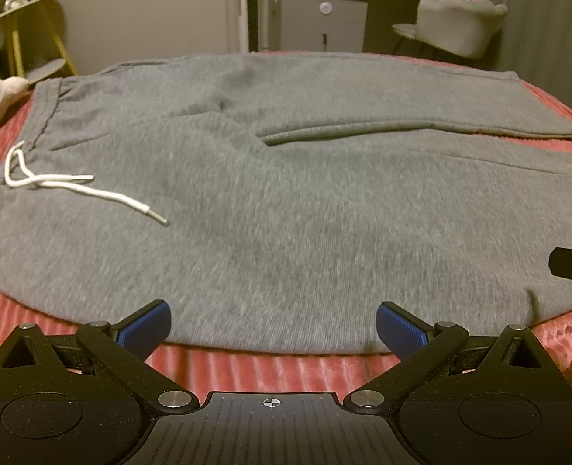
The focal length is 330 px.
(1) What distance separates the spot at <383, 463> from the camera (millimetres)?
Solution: 46
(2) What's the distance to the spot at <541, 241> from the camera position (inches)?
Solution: 9.1
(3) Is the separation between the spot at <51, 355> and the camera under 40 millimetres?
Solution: no
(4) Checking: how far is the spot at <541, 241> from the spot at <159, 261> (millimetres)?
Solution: 322
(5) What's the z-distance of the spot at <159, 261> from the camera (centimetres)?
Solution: 20.4
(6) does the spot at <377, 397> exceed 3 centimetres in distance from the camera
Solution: yes
